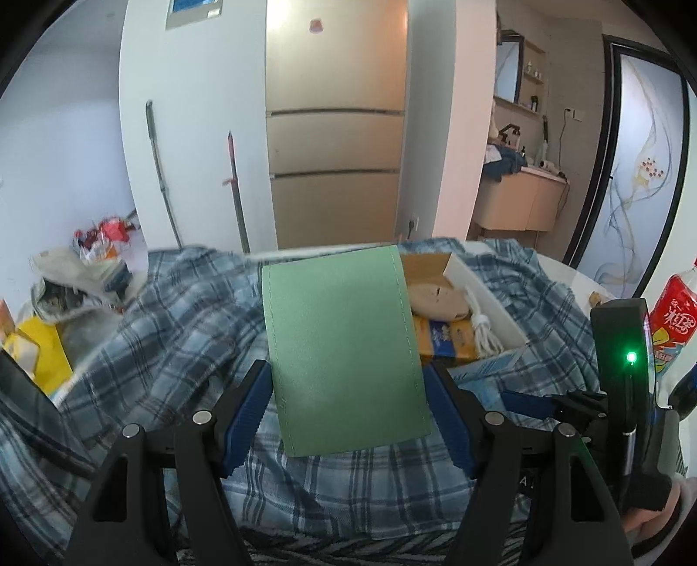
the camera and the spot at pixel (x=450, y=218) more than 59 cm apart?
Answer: yes
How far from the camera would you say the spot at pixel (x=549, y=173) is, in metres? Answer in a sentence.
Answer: The camera is separated from the spot at pixel (x=549, y=173) by 1.257 m.
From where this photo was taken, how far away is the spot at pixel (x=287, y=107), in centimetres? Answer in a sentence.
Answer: The camera sees the spot at pixel (x=287, y=107) at a depth of 76.4 cm.
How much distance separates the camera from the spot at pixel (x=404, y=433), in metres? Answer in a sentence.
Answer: In camera coordinates, the spot at pixel (x=404, y=433) has a depth of 0.109 m.
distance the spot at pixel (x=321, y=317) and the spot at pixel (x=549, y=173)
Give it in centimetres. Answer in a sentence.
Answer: The Euclidean distance from the spot at pixel (x=321, y=317) to the spot at pixel (x=549, y=173) measures 192.5 cm.
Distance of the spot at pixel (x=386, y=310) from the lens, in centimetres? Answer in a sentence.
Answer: The spot at pixel (x=386, y=310) lies at roughly 12.4 cm from the camera.
